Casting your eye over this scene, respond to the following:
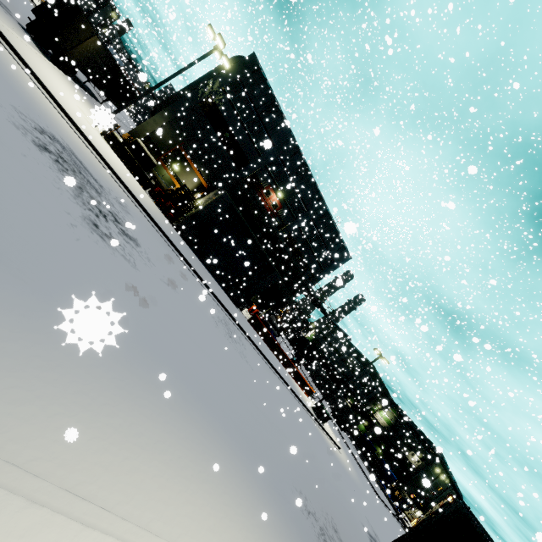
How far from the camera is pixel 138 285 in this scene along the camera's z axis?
8703 mm

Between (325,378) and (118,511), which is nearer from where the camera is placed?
(118,511)

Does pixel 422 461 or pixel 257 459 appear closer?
pixel 257 459

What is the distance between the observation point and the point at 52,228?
6355mm

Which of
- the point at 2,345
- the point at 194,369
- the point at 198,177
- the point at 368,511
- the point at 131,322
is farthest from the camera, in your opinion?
the point at 198,177

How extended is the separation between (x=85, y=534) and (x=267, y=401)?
12.3 meters

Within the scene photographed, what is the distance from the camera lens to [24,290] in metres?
4.45

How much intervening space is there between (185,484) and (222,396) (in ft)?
13.8

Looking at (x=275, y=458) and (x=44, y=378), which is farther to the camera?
(x=275, y=458)

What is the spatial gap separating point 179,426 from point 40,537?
3650 millimetres

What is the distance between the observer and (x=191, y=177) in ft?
90.2

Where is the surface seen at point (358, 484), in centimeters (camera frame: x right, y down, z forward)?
(830, 2026, 2567)

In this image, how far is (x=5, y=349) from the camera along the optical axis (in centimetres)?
355

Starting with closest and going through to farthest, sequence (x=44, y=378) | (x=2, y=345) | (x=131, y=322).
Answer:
(x=2, y=345) → (x=44, y=378) → (x=131, y=322)

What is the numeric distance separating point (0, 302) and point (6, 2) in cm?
2782

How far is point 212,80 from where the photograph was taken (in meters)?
25.2

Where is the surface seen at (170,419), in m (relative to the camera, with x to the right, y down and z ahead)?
(-2.15, 3.18, 5.80)

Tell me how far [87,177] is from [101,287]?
6.80 m

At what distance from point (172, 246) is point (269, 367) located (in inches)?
480

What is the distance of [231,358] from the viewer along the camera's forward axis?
43.5 feet

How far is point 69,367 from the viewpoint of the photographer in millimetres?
4273

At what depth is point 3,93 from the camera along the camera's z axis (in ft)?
28.5

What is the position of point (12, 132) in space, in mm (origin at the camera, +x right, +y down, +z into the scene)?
(-7201, -3854, 7543)
